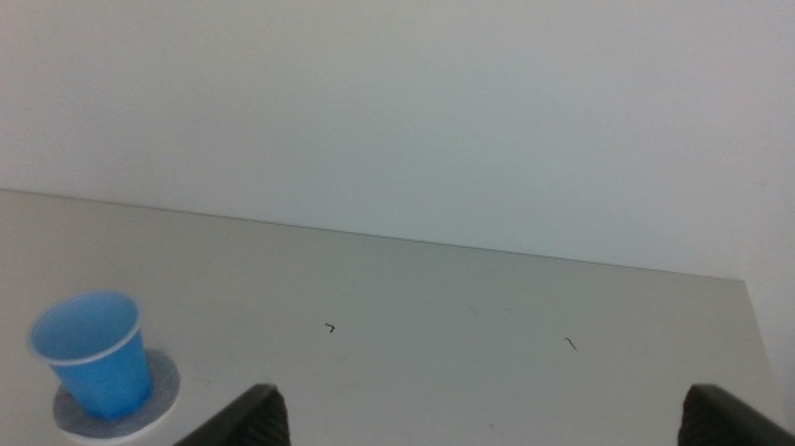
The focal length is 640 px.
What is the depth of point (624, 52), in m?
0.515
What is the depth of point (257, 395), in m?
0.108
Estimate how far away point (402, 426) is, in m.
0.488
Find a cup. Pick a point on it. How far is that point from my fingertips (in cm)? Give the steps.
Where the fingertips would meet: pixel (488, 427), depth ≈ 11.9 cm
Cup: pixel (84, 336), depth ≈ 44.7 cm
Ahead = object depth - fingertip depth = 44.7 - 11.9 = 32.8 cm
Right of the fingertips ≈ -26.0 cm
Down from the fingertips ≈ 2.5 cm
Straight-line distance = √(ahead² + right² + down²) = √(32.8² + (-26.0)² + 2.5²) = 41.9 cm
